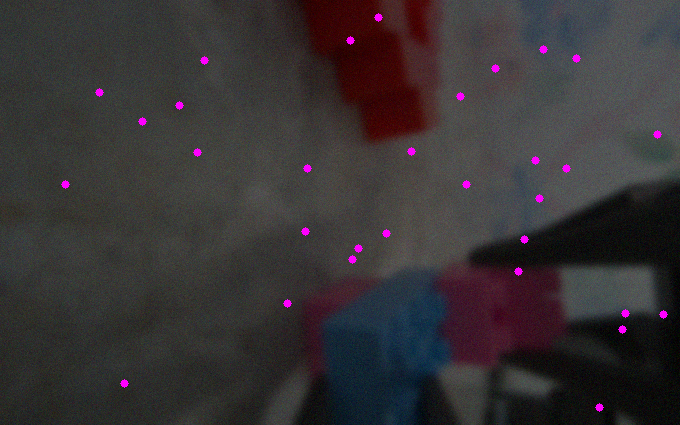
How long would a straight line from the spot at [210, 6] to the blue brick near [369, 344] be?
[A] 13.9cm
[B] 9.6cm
[B] 9.6cm
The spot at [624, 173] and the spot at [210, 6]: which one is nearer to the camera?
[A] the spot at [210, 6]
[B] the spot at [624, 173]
[A] the spot at [210, 6]
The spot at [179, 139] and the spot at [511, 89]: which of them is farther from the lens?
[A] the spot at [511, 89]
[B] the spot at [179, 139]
[A] the spot at [511, 89]
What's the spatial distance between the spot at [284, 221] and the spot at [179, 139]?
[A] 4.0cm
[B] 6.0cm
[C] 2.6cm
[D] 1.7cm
[A] 4.0cm
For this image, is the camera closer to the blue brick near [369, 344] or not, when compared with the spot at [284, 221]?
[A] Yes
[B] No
[A] Yes
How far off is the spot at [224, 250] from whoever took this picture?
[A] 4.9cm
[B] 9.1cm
[B] 9.1cm
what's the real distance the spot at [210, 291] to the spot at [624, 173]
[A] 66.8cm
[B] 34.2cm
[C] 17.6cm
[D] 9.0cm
[A] 66.8cm
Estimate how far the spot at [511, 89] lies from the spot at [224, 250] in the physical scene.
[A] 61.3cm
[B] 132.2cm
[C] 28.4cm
[A] 61.3cm
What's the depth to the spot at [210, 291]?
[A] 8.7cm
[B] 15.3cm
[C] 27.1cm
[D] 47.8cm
[A] 8.7cm
